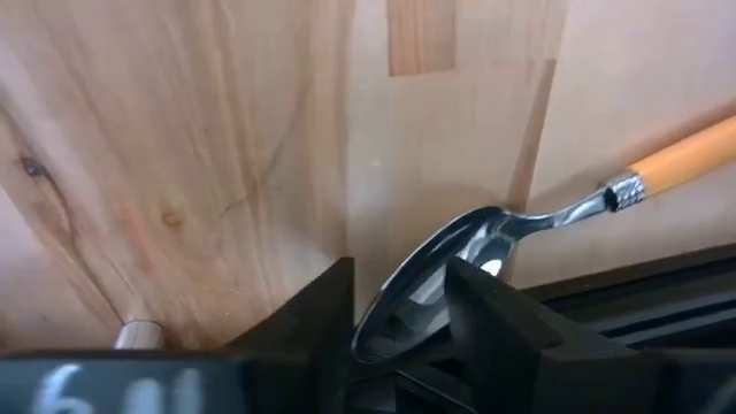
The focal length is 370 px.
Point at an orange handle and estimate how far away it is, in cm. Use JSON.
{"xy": [690, 151], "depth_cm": 12.0}
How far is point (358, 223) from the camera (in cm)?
11.3
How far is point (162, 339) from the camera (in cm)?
11.5
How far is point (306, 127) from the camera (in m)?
0.093
